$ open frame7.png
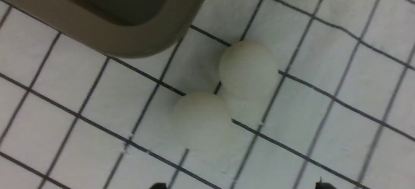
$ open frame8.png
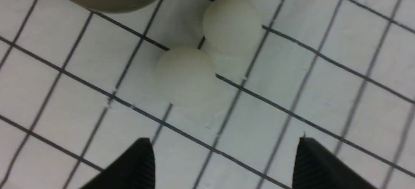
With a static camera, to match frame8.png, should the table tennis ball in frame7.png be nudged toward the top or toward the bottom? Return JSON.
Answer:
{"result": "toward the top"}
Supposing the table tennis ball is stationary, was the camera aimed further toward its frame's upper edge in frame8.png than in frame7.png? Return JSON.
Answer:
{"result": "no"}
